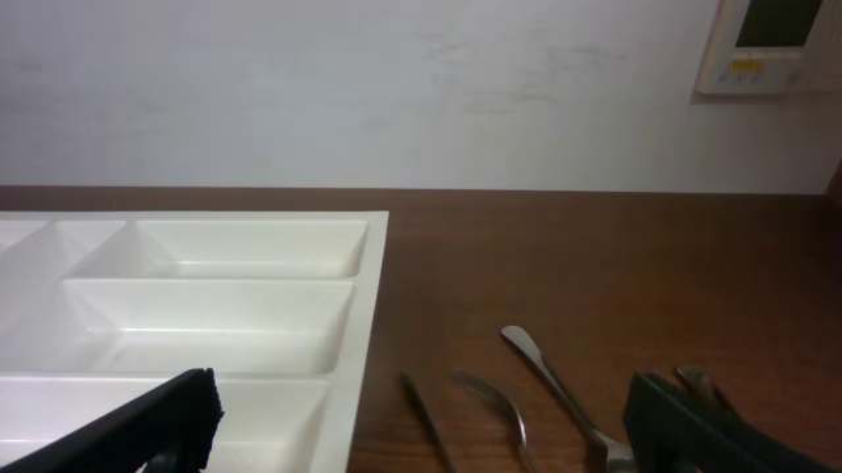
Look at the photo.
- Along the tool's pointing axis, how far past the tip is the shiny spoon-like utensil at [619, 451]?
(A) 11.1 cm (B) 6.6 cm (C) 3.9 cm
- A
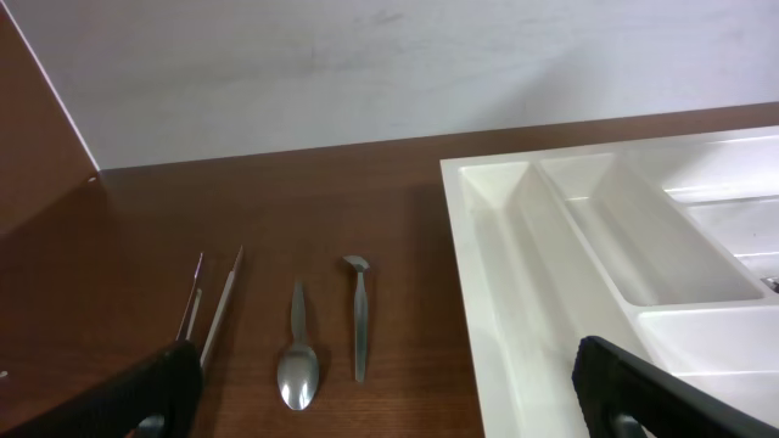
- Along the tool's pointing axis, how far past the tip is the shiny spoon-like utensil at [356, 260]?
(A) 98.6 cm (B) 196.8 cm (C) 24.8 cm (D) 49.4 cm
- C
